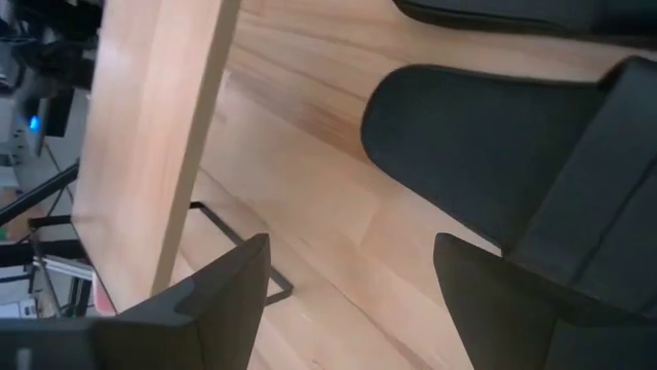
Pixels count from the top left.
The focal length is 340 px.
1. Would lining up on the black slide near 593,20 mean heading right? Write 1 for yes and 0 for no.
1
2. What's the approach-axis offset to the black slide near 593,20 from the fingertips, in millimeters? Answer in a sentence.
Moving straight along its axis, the tool tip reaches the level of the black slide near 593,20 after 68 mm.
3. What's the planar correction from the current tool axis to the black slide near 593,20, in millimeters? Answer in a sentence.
The alignment correction needed for the black slide near 593,20 in the gripper frame is 107 mm to the right and 73 mm up.
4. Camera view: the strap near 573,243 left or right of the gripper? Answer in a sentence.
The strap near 573,243 lies to the gripper's right.
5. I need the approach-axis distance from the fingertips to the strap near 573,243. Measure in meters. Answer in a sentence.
The gripper's remaining advance to be level with the strap near 573,243 is 0.032 m.
